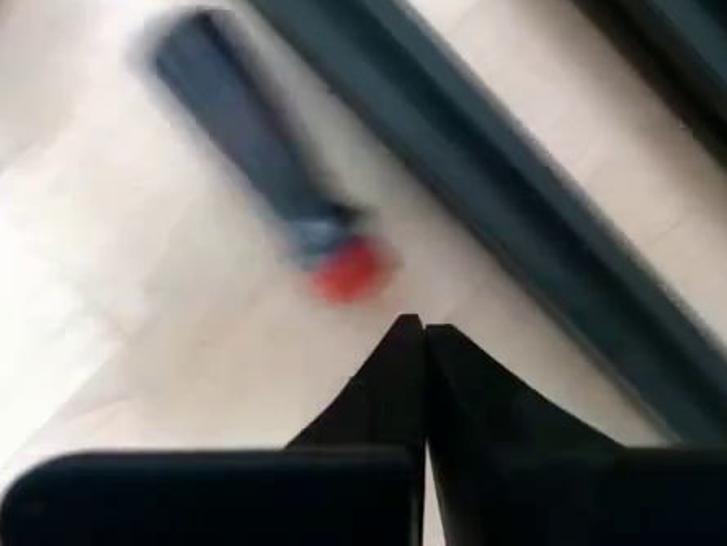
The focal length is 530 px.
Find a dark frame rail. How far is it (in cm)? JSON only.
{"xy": [512, 170], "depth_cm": 10.6}
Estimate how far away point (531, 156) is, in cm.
10.5
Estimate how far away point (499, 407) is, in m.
0.07
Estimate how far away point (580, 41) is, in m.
0.12
